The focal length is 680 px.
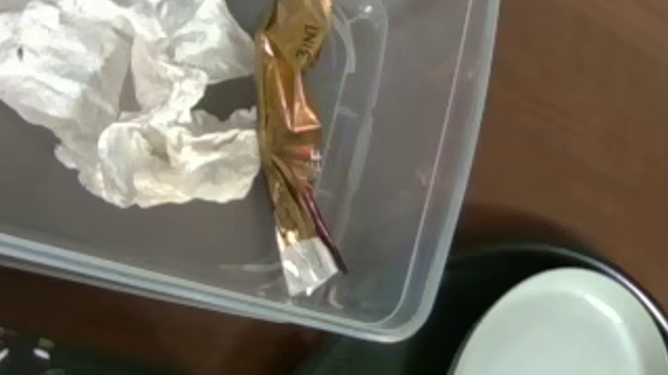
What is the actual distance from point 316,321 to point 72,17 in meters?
0.155

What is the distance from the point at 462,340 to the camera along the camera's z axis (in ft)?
1.284

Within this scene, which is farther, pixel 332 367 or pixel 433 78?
pixel 332 367

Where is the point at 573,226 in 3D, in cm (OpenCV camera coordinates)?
(16.2, 2.6, 44.5)

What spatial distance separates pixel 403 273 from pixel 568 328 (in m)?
0.197

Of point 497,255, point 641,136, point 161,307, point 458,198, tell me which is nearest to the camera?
point 458,198

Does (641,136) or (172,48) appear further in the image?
(641,136)

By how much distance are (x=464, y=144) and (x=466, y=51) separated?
0.045 metres

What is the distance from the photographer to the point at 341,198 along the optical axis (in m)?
0.368

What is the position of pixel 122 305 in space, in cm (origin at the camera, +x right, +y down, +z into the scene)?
(-9.6, 5.4, 32.6)

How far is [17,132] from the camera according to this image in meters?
0.309

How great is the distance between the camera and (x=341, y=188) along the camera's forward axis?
14.53 inches

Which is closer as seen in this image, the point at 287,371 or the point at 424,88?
the point at 424,88

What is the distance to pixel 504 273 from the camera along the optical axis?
0.407m

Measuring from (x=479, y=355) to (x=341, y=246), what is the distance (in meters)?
0.112

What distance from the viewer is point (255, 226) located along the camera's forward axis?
13.73 inches

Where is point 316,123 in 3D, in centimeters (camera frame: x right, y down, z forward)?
(-0.8, -3.2, 33.8)

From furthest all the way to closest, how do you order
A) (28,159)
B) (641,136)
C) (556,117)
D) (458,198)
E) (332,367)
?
(641,136) → (556,117) → (332,367) → (28,159) → (458,198)

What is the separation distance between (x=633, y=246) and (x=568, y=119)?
0.345ft

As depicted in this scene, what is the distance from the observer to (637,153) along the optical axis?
0.478 meters

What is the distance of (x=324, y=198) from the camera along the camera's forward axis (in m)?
0.365

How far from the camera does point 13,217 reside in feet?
1.004

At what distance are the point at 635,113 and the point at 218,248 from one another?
32.5 cm
